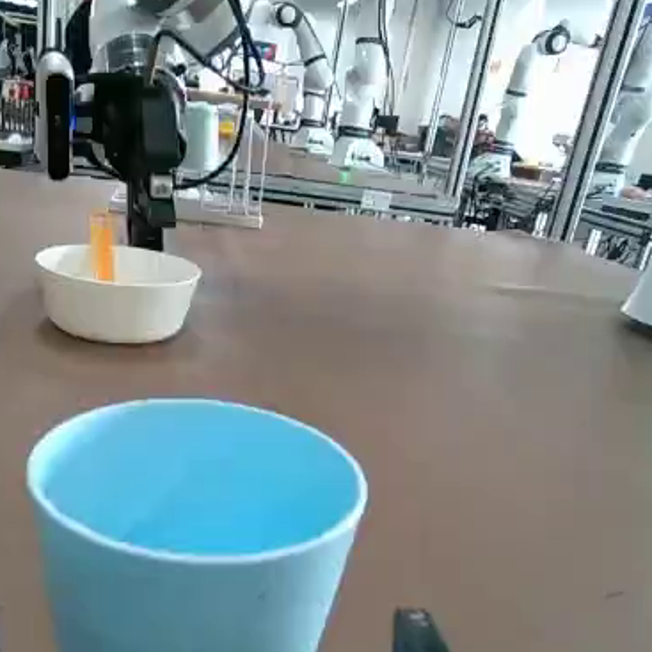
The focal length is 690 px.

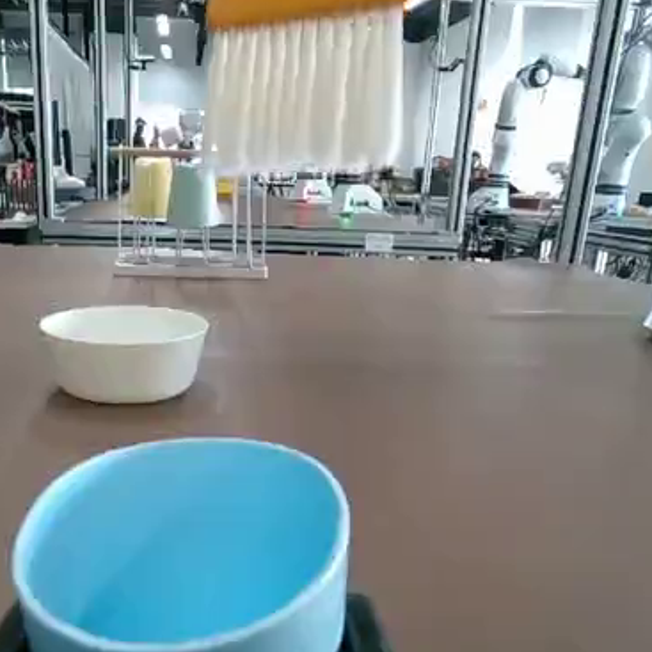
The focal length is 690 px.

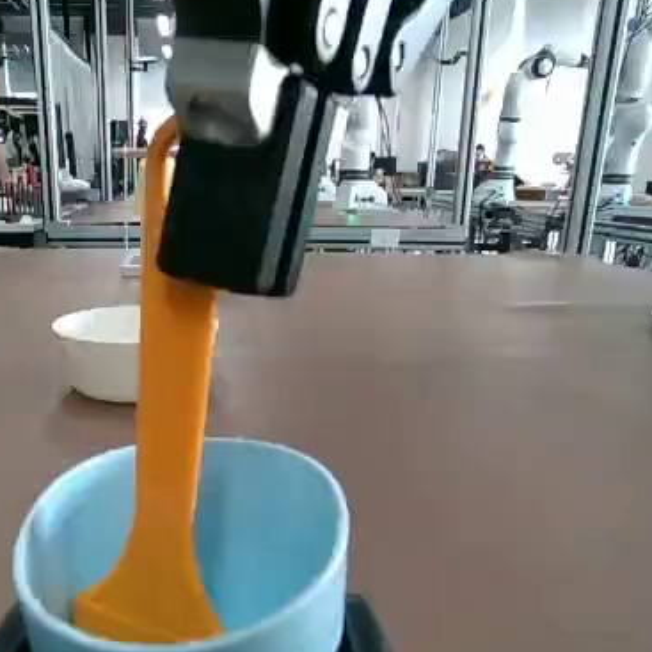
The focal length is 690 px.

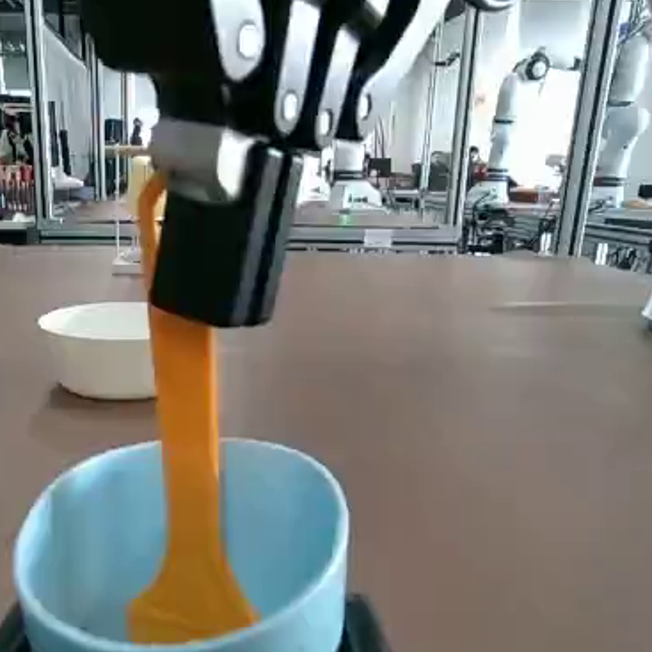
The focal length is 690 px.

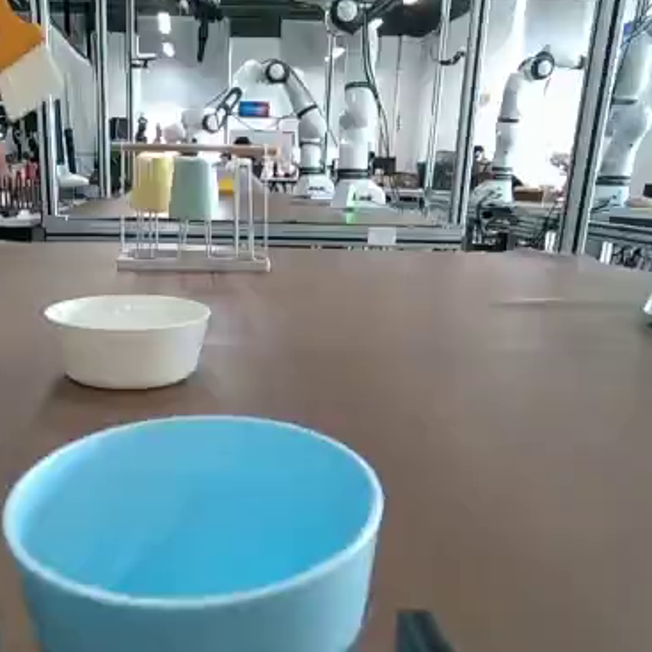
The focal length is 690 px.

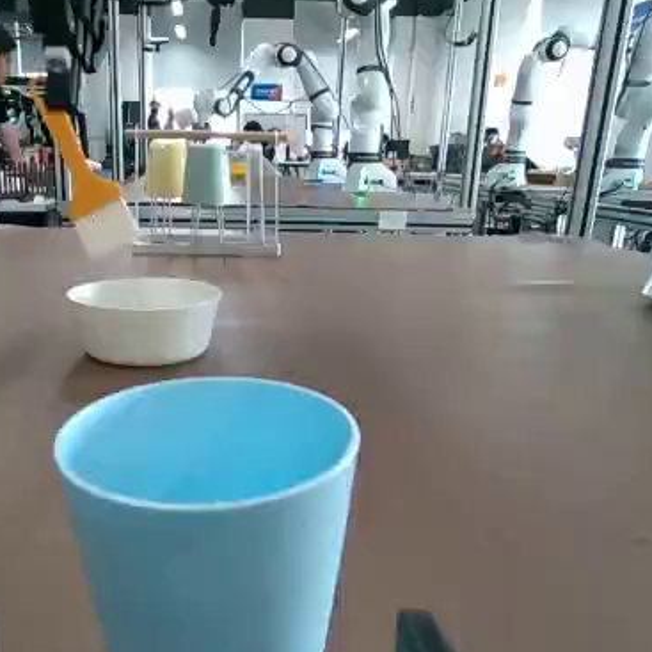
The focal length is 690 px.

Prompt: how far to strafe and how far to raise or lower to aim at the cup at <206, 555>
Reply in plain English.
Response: To point right at the cup at <206, 555>, I need to shift 0.002 m to the right and 0.015 m up.

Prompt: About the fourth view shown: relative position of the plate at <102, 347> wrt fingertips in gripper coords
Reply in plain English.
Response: The arm brings its fingertips to the plate at <102, 347> by translating the gripper 0.082 m to the left, 0.045 m up and 0.292 m forward.

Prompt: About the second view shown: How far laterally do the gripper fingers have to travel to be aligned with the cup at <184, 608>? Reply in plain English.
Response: The arm's lateral step to align the jaws with the cup at <184, 608> is 0.006 m to the left.

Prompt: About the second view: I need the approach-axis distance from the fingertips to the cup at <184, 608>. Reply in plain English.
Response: Counting only the direction the gripper points, the cup at <184, 608> is ahead of the jaw tips by 0.022 m.

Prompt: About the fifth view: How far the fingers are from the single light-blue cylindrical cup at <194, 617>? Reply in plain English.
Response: The single light-blue cylindrical cup at <194, 617> is located 0.047 m from the end effector's fingertips.

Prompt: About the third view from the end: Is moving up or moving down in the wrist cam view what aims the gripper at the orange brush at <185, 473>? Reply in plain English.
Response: Per the wrist feed, pointing the jaws at the orange brush at <185, 473> needs a move up.

